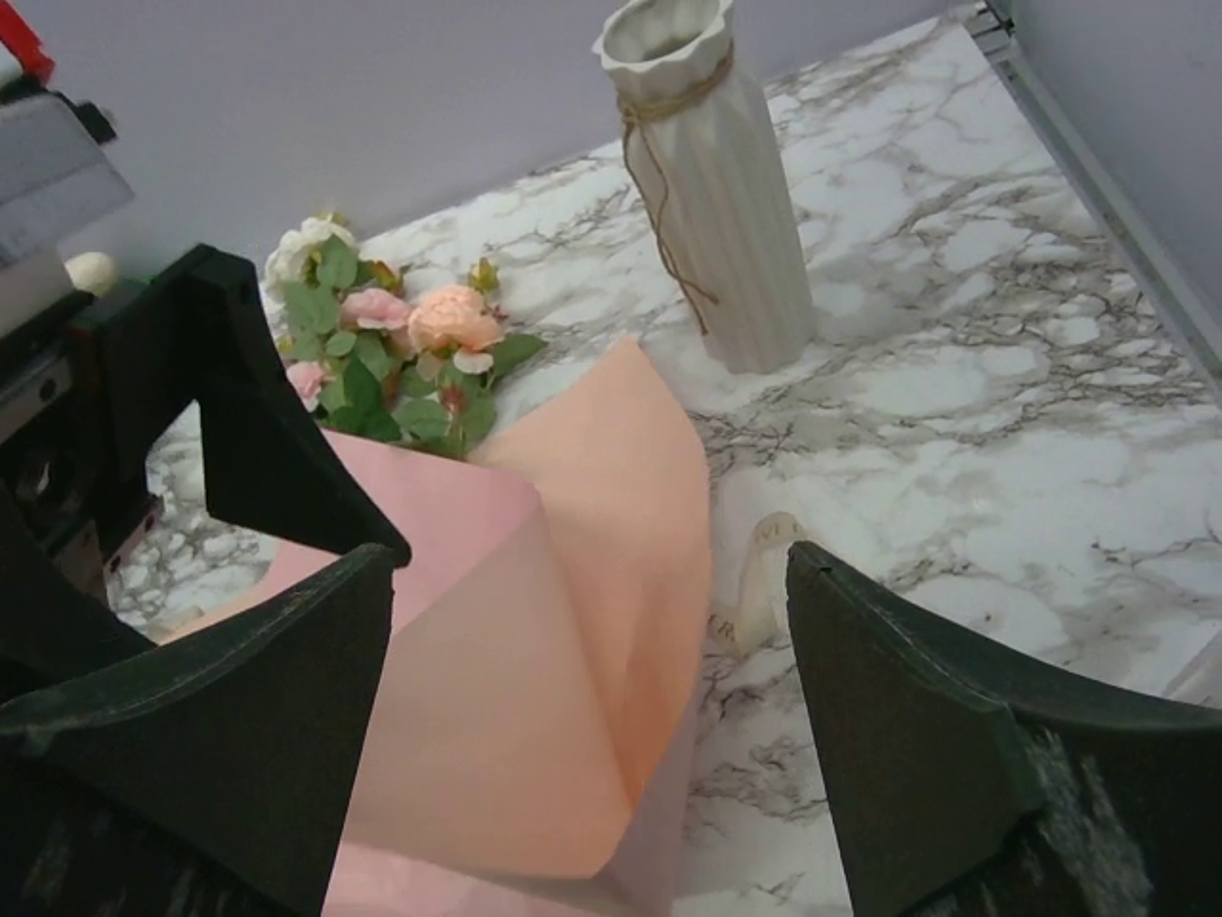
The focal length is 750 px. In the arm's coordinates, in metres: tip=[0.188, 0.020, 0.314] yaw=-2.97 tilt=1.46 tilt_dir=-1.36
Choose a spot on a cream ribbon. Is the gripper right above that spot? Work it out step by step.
Cream ribbon: at (745, 625)
Spot straight below the gripper: (813, 796)
Offset right in the picture: about -0.025 m
Offset up in the picture: about 0.096 m
Picture right, in the arm's axes = (cos(yaw), sin(yaw)) = (cos(-2.97), sin(-2.97)) = (-0.985, -0.171)
Picture up, in the arm's axes = (-sin(yaw), cos(yaw)) = (0.171, -0.985)
Move = offset right * picture right + offset up * picture up = -0.025 * (-0.985, -0.171) + 0.096 * (0.171, -0.985) = (0.041, -0.090) m
Goal = tip + move = (0.188, 0.020) + (0.041, -0.090) = (0.229, -0.070) m
Length of the move = sqrt(0.041^2 + (-0.090)^2) = 0.099 m
Lined up (within 0.02 m)? 0.099 >= 0.02, so no
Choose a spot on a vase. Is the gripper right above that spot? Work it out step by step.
Vase: at (701, 157)
Spot straight below the gripper: (813, 796)
Offset right in the picture: about 0.014 m (measured parallel to the ground, though from here the point appears left of the landing spot)
Offset up in the picture: about 0.273 m
Picture right, in the arm's axes = (cos(yaw), sin(yaw)) = (cos(-2.97), sin(-2.97)) = (-0.985, -0.171)
Picture up, in the arm's axes = (-sin(yaw), cos(yaw)) = (0.171, -0.985)
Move = offset right * picture right + offset up * picture up = 0.014 * (-0.985, -0.171) + 0.273 * (0.171, -0.985) = (0.033, -0.271) m
Goal = tip + move = (0.188, 0.020) + (0.033, -0.271) = (0.221, -0.251) m
Length of the move = sqrt(0.033^2 + (-0.271)^2) = 0.273 m
Lined up (within 0.02 m)? 0.273 >= 0.02, so no
